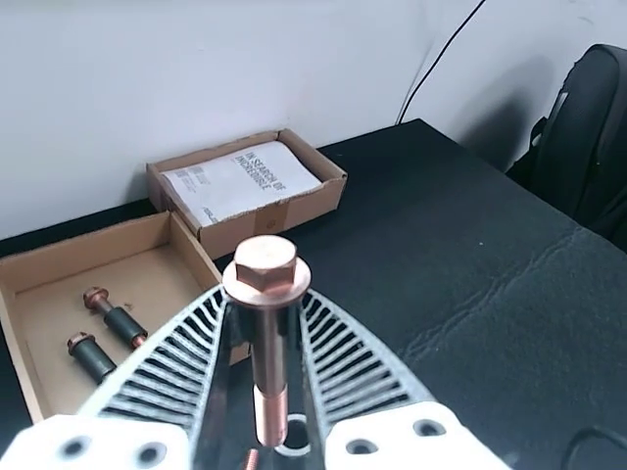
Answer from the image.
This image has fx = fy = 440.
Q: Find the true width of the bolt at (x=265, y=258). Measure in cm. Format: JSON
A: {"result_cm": 1.6}
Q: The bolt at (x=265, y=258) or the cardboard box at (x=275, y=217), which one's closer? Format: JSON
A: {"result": "bolt"}
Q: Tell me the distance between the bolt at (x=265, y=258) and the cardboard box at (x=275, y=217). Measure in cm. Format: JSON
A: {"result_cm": 37.0}
